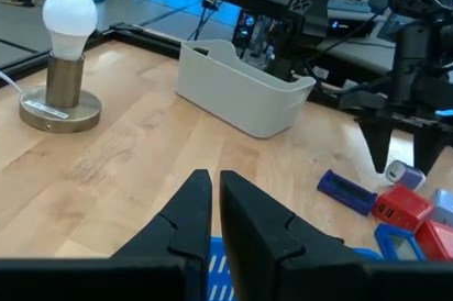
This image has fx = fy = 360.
[request] For someone opposite the camera, to bring the lamp bulb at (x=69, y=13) closer to the red block at (x=401, y=209), should I say move it to your right or left?
[reply] left
[request] Do you disagree or agree: the gripper isn't to the left of the lamp bulb in the wrist camera image.
[reply] agree
[request] Suppose the wrist-camera picture is spun 180 degrees. Of the red block at (x=401, y=209) or the lamp bulb, which ends up closer to the image's top?
[reply] the red block
